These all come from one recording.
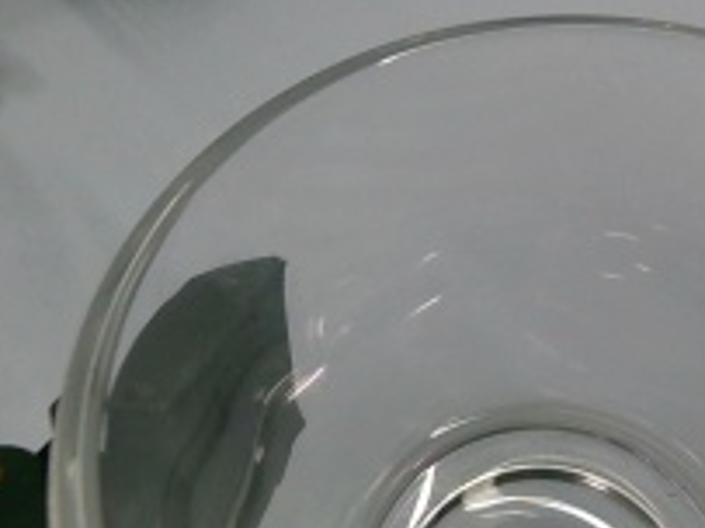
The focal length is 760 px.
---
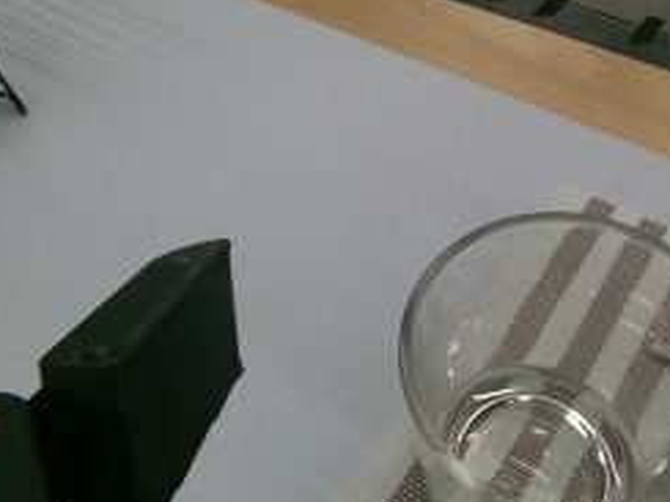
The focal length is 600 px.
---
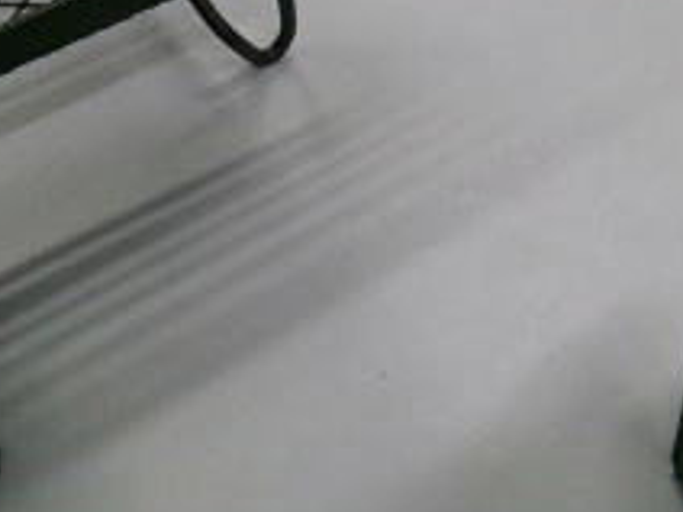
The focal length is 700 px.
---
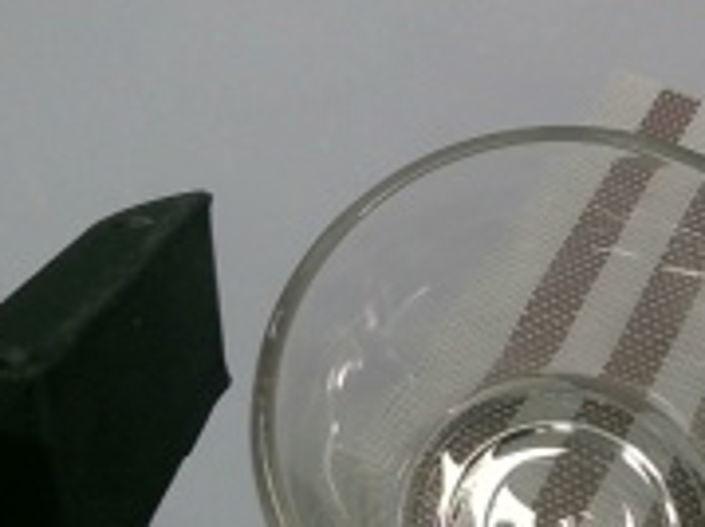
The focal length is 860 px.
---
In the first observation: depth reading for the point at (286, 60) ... 246 mm
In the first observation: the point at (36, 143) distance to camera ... 240 mm
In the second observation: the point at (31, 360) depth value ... 239 mm
